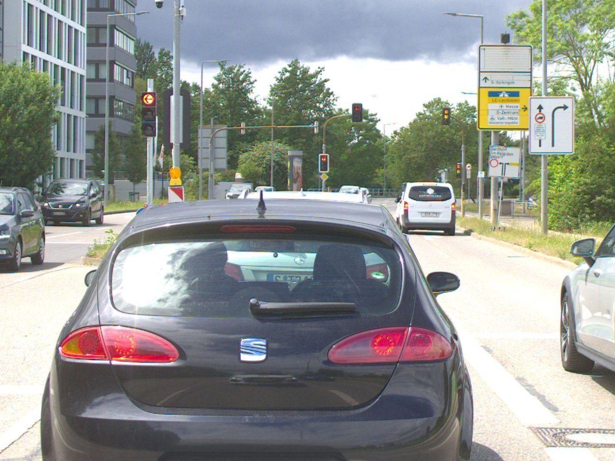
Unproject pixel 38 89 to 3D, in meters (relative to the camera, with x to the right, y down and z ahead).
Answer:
(-10.06, -5.26, 61.59)

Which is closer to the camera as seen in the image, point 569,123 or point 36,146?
point 569,123

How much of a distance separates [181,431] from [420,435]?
89cm

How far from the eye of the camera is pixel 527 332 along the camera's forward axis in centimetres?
1774

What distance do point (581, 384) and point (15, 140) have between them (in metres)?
48.6

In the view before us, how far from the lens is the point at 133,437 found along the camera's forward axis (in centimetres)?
613

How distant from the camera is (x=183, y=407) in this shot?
6.09m

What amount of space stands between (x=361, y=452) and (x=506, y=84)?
203 ft

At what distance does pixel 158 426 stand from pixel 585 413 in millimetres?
5512

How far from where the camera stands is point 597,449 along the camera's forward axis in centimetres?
966

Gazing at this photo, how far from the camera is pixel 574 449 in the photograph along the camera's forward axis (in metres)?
9.62

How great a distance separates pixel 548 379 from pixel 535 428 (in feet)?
9.12

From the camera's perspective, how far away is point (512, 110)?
6713cm

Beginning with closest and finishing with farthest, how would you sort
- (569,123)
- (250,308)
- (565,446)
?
(250,308), (565,446), (569,123)

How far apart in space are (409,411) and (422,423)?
0.13 meters

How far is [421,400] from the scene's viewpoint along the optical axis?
6.17 m

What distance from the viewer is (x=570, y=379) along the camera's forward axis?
13.2 m

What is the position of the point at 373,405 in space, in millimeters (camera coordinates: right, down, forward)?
(244, 644, 6110)

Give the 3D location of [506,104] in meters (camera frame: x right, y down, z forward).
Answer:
(8.12, -5.10, 67.17)

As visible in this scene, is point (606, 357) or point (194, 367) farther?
point (606, 357)

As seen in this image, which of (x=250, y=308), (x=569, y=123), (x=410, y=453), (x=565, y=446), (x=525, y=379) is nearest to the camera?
(x=410, y=453)

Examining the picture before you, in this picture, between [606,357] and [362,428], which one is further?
[606,357]

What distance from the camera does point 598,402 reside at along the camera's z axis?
462 inches
